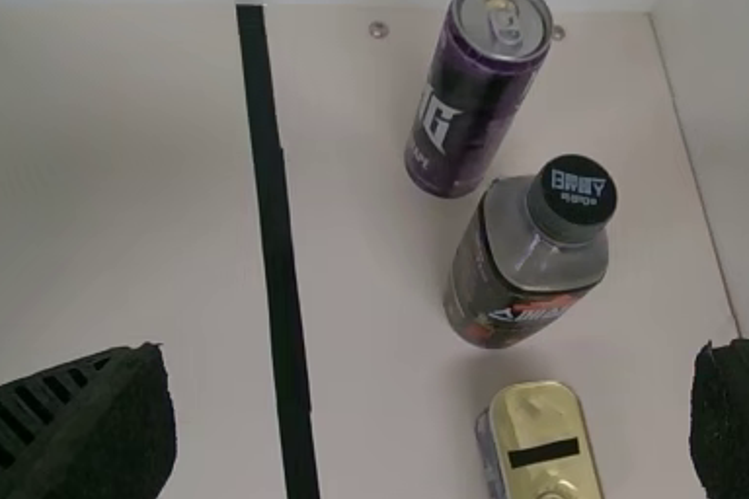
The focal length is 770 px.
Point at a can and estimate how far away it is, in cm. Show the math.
Position in the image: (496, 28)
Edges: (429, 72), (521, 102)
Span in pixels = √((521 − 429)² + (102 − 72)²) = 97 px
Real span ≈ 5.4 cm
Depth = focal length × real span ÷ span in pixels = 770 × 5.4 ÷ 97 = 42.9 cm
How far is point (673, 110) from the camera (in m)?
0.603
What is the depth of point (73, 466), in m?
0.085
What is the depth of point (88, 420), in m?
0.092
